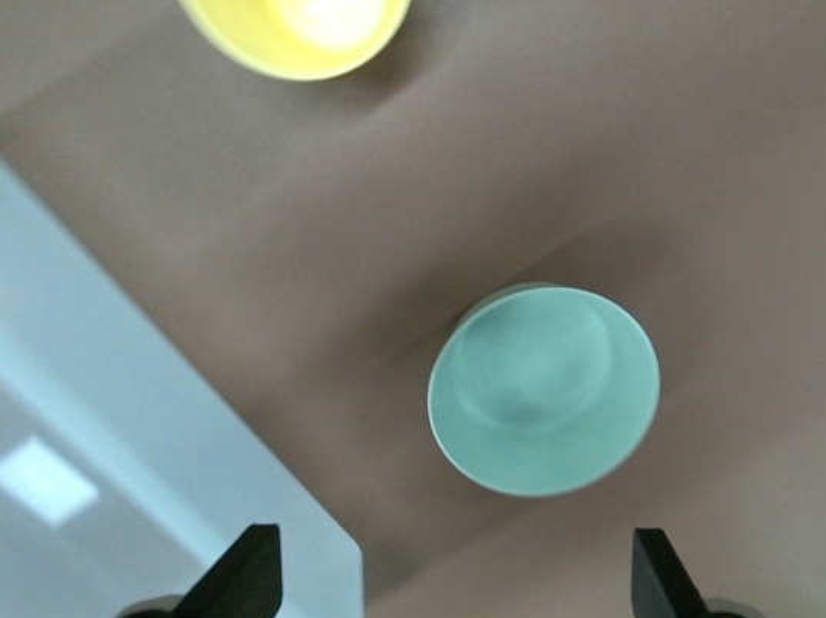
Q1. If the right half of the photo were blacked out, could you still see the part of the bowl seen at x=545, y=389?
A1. no

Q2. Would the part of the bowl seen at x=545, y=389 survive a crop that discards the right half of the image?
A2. no

